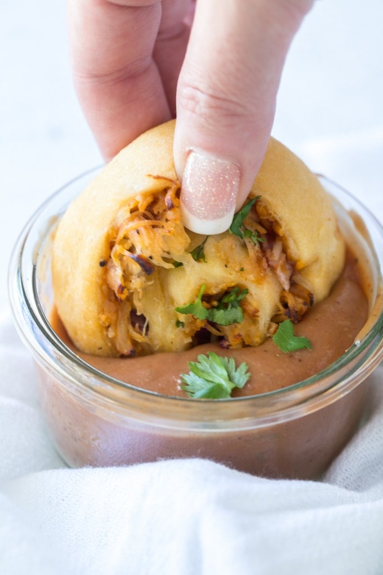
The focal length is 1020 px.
the baked dough roll width (real): 62 mm.
